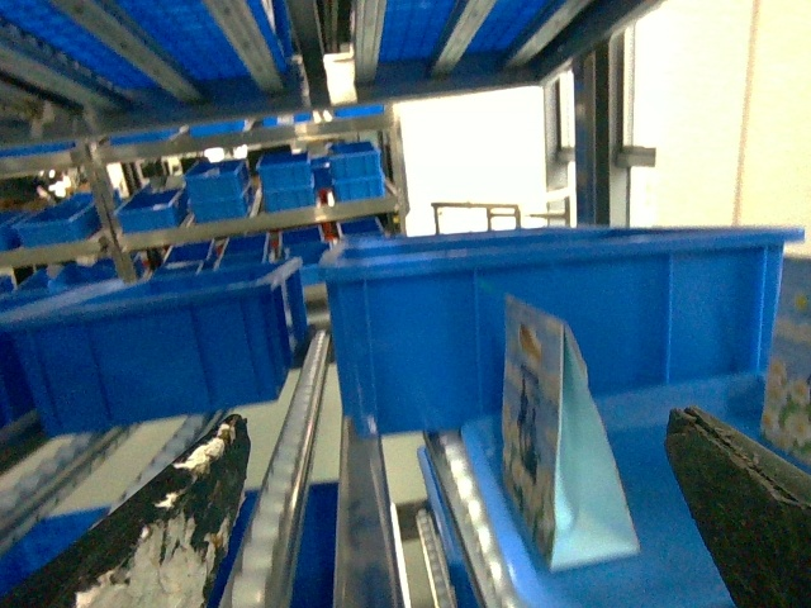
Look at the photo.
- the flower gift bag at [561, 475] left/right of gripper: right
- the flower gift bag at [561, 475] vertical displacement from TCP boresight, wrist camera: down: 160 millimeters
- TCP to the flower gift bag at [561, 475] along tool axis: 130 millimeters
